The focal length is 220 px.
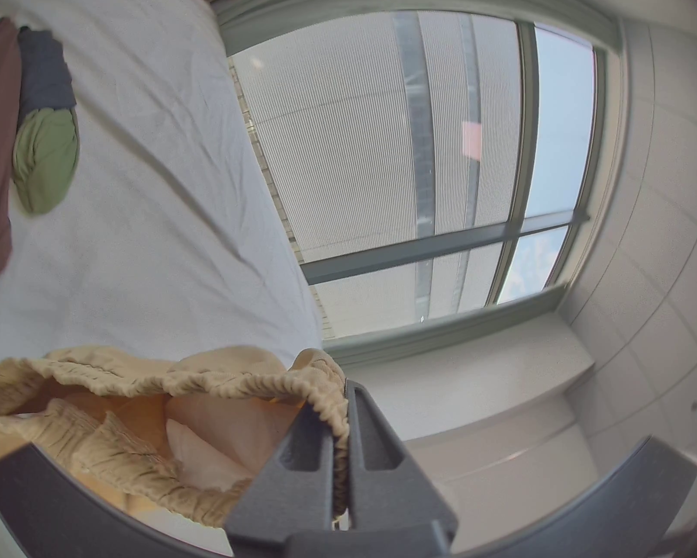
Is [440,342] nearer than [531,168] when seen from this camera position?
No

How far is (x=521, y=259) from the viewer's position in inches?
68.42

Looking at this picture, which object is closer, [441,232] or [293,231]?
[293,231]

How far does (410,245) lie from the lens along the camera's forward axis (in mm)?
1530

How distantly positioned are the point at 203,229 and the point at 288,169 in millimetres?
804

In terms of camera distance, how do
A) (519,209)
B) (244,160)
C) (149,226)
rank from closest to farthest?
(149,226)
(244,160)
(519,209)

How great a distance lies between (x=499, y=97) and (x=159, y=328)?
70.35 inches

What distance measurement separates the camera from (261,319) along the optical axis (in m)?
0.701

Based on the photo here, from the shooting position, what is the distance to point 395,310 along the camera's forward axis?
1819 mm

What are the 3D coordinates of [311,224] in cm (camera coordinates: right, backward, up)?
(-23.2, -137.0, 34.1)

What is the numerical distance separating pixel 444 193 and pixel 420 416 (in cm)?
177.2

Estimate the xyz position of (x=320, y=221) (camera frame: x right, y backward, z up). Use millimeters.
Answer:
(-176, -1366, 359)

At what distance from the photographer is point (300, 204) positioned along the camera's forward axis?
1.268m

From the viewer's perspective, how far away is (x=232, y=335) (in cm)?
51.8

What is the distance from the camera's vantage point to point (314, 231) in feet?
4.611

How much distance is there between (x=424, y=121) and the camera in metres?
1.028

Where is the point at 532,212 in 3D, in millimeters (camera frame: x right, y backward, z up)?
(1540, -1520, 532)

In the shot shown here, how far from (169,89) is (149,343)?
1.872ft

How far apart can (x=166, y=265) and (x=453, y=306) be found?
80.37 inches

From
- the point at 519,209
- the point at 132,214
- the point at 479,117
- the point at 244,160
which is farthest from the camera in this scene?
the point at 519,209

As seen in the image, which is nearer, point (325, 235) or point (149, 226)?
point (149, 226)

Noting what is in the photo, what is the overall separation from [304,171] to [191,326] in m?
1.028

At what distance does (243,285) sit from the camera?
2.075ft
